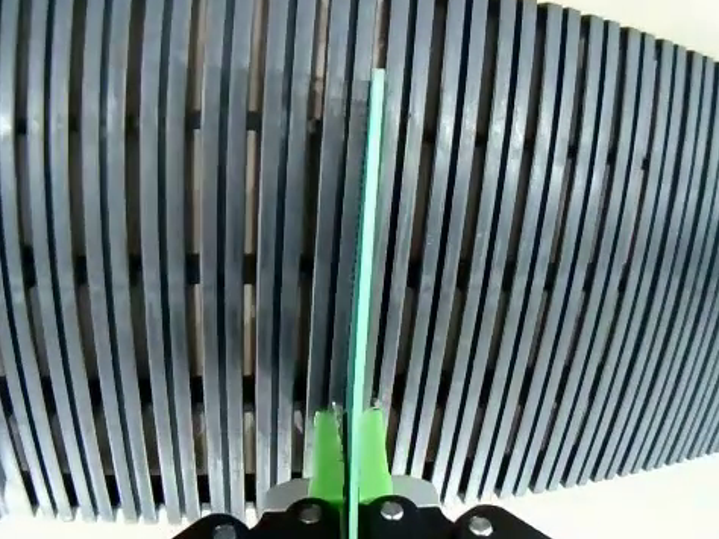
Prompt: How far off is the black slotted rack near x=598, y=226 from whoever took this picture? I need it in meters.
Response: Estimated at 0.168 m.

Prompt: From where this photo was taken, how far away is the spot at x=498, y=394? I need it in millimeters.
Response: Looks like 177 mm.

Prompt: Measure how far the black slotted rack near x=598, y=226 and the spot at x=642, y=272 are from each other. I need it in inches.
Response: Close to 1.1 in.

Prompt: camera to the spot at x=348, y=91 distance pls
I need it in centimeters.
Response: Looks like 13.8 cm.

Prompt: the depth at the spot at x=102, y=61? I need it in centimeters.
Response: Approximately 11.9 cm.

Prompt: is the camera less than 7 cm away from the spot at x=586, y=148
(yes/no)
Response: no

